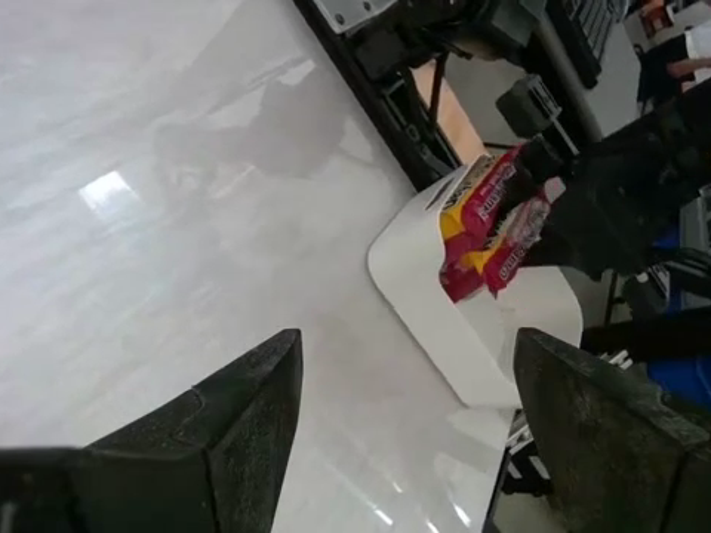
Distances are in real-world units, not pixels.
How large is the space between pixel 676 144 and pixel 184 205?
0.939 ft

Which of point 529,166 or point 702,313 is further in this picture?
point 702,313

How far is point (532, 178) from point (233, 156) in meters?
0.202

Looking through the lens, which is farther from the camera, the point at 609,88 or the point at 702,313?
the point at 609,88

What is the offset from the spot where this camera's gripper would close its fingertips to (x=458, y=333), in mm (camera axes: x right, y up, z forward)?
(66, -31, 255)

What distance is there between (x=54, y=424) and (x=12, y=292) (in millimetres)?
62

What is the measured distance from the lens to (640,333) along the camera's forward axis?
0.455 m

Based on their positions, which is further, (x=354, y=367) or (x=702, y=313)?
(x=702, y=313)

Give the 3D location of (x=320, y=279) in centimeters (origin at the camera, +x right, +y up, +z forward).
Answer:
(-2.5, -0.9, 34.9)

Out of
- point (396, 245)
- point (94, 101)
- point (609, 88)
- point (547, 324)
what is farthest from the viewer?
point (609, 88)

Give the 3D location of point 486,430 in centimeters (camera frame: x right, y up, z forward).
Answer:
(12.0, -15.0, 43.4)

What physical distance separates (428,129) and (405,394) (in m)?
0.253

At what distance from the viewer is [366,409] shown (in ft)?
1.129

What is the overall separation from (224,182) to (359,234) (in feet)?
0.393

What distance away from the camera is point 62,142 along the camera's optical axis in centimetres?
25.2

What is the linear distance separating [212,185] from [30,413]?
160 mm

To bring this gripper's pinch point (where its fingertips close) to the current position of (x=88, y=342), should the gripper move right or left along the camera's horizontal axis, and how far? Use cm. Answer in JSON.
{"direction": "left", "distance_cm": 14.3}

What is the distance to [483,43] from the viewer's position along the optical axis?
338 mm

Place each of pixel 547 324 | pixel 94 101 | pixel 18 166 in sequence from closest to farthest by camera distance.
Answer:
pixel 18 166 → pixel 94 101 → pixel 547 324

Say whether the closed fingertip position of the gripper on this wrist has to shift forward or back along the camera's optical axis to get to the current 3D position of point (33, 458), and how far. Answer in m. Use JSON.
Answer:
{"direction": "back", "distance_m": 0.074}

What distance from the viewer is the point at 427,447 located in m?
0.376

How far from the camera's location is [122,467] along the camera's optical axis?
4.1cm

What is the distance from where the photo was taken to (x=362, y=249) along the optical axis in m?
0.388

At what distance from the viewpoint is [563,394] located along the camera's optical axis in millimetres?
83

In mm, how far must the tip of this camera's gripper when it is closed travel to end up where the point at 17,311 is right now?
199

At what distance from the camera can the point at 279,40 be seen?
1.262 feet

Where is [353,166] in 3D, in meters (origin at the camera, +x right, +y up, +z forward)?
(-0.002, 0.085, 0.408)
